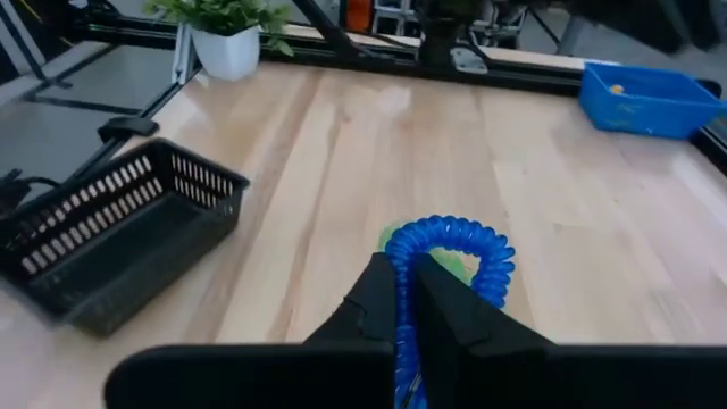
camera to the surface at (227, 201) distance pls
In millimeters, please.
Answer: 286 millimeters
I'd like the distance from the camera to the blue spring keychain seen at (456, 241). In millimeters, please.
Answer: 112 millimeters
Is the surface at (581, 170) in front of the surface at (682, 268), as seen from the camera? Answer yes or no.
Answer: no
